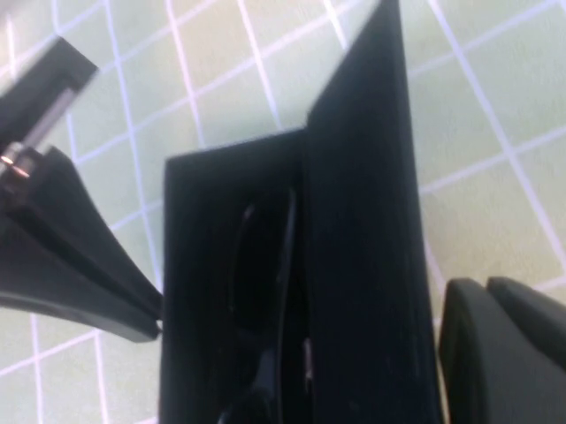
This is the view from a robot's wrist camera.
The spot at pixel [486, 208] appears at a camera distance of 8.0 inches.
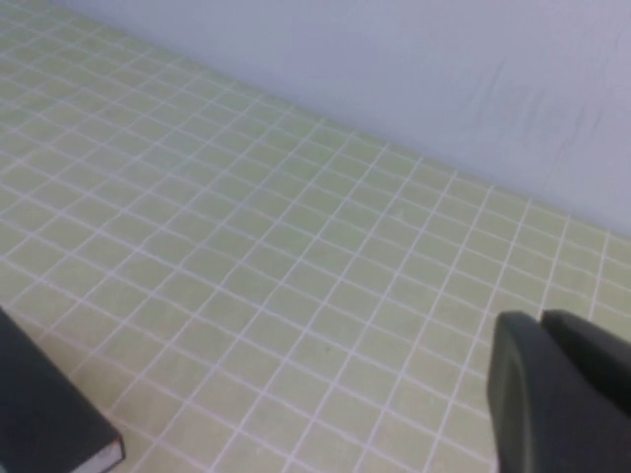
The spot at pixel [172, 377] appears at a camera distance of 19.7 inches.
